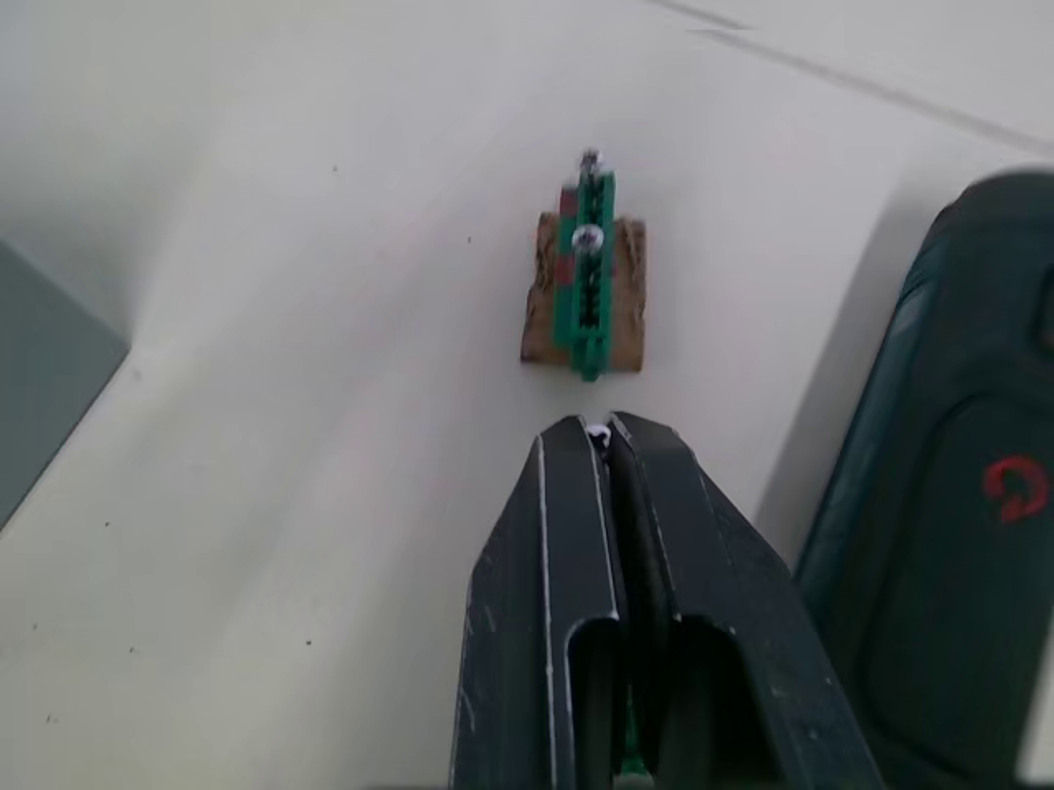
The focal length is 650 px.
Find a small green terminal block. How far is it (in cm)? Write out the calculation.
Pixel: (583, 275)
Edges: (580, 374), (589, 150)
Span in pixels = sqrt((589 - 580)**2 + (374 - 150)**2) = 224 px
Real span ~ 5.2 cm
Depth = focal length * real span / span in pixels = 650 * 5.2 / 224 = 15.1 cm
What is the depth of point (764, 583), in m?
0.063
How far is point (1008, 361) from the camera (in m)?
0.117
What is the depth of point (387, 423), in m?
0.144
